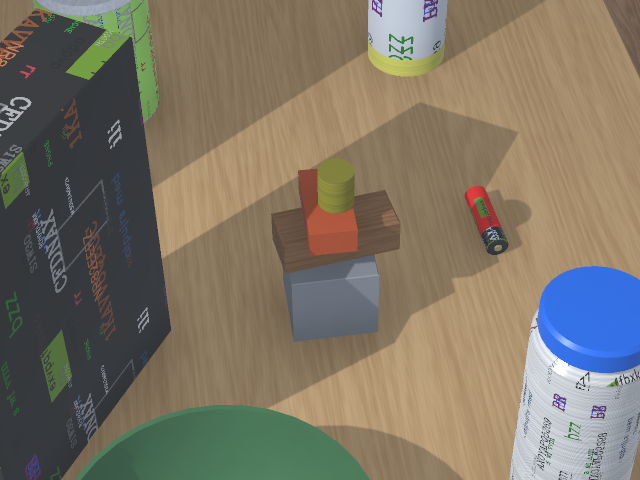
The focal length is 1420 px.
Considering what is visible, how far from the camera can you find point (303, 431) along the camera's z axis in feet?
2.379

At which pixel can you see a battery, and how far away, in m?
(486, 220), 0.894 m

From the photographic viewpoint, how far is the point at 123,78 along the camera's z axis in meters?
0.699

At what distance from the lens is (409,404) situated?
810 millimetres

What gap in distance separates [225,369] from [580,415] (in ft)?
0.785

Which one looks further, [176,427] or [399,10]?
[399,10]

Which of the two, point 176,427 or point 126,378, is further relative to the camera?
point 126,378

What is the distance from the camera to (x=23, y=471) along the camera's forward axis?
73.3 centimetres

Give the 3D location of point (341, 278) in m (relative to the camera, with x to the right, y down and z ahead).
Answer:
(0.012, 0.022, 0.811)

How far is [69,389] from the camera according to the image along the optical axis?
751 mm

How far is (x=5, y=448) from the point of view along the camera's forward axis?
2.319 ft

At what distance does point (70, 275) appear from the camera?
2.338ft

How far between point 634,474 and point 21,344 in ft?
1.107

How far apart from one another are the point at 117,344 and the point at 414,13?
0.336 m

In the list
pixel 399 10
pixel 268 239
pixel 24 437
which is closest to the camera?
pixel 24 437

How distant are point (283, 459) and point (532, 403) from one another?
0.136 metres

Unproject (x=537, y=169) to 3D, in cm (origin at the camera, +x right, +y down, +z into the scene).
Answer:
(14.5, -4.7, 94.7)

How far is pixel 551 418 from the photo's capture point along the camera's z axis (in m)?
0.684
